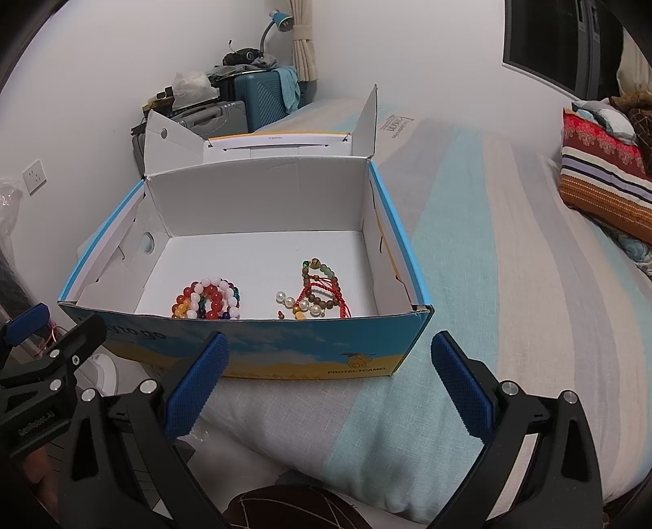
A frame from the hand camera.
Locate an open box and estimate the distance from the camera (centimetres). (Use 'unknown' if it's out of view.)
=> <245, 338>, 15 cm
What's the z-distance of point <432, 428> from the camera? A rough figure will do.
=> ~19 cm
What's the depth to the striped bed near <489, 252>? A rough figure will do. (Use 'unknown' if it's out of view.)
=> ~36 cm
